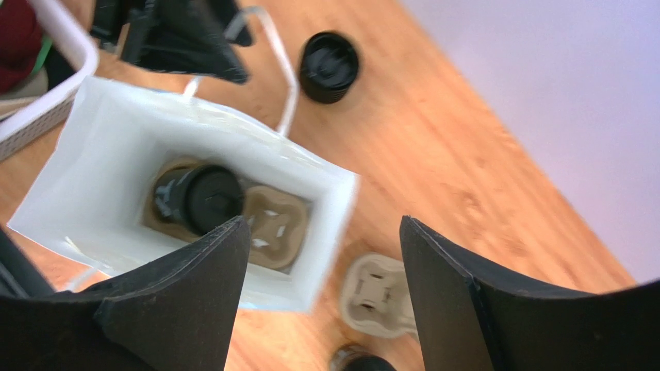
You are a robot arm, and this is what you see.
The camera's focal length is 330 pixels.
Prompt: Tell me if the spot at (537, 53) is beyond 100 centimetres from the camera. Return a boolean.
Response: False

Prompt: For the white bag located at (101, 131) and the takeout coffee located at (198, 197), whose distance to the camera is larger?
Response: My answer is the takeout coffee.

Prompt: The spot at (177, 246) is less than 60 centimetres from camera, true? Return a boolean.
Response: True

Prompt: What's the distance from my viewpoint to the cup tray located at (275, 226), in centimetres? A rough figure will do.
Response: The cup tray located at (275, 226) sits about 50 centimetres away.

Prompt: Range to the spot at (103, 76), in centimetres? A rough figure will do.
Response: Looks like 49 centimetres.

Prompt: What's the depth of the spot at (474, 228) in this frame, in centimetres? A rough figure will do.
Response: 56 centimetres or so.

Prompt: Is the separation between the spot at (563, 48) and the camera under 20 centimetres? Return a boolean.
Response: False

